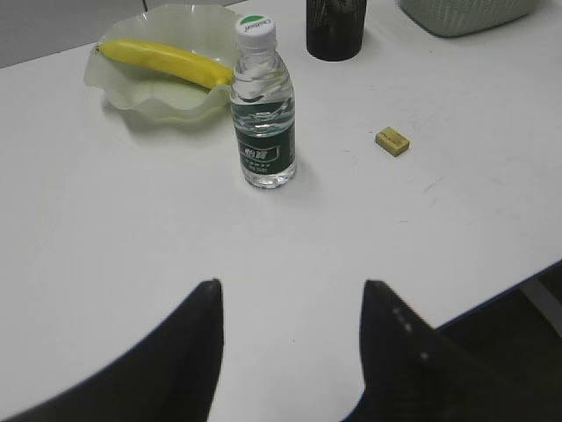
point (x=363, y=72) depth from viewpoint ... 56 cm
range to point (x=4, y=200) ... 45 cm
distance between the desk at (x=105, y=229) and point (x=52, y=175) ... 11 cm
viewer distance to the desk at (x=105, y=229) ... 43 cm
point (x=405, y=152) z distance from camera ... 47 cm
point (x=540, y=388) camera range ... 98 cm
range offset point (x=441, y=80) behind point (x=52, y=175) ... 7 cm
